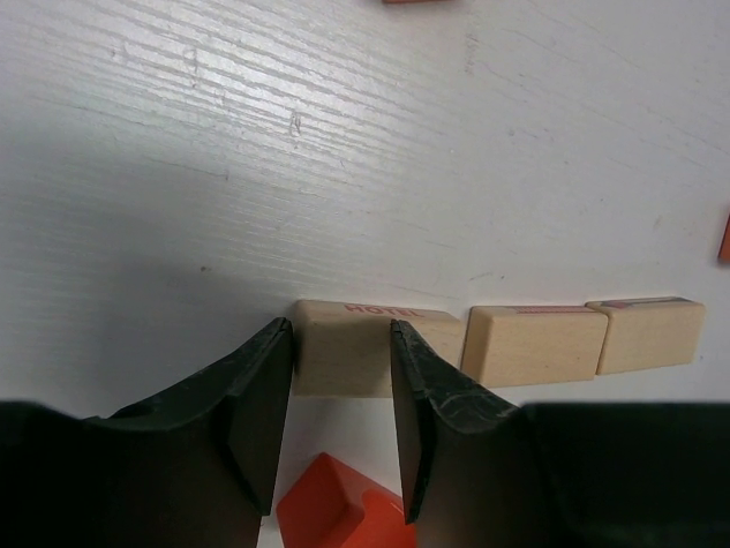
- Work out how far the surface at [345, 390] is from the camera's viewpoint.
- 15.1cm.
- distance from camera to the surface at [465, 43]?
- 15.0cm.
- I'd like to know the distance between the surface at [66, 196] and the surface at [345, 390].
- 10.1cm.
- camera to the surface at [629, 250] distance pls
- 20.1cm.
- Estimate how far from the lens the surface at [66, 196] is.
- 12.1cm.
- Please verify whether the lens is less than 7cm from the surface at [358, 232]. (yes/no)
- No.
